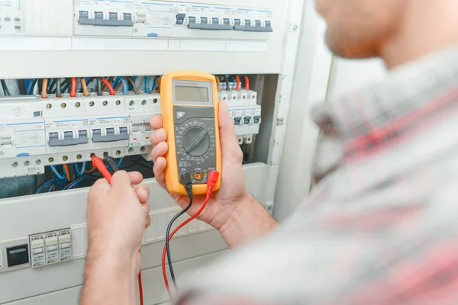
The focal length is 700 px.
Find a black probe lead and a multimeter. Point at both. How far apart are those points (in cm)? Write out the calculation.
Black probe lead: pixel (176, 216), depth ≈ 107.3 cm
Multimeter: pixel (191, 129), depth ≈ 106.3 cm
Difference in the image plane ≈ 13.6 cm
Depth difference = 107.3 - 106.3 = 1.0 cm
Distance = √(difference in the image plane² + depth difference²) = √(13.6² + 1.0²) = 13.6 cm
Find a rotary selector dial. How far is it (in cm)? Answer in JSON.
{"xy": [196, 141], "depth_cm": 106.2}
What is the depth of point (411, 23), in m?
0.711
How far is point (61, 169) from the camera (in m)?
1.126
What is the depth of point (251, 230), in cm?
109.1
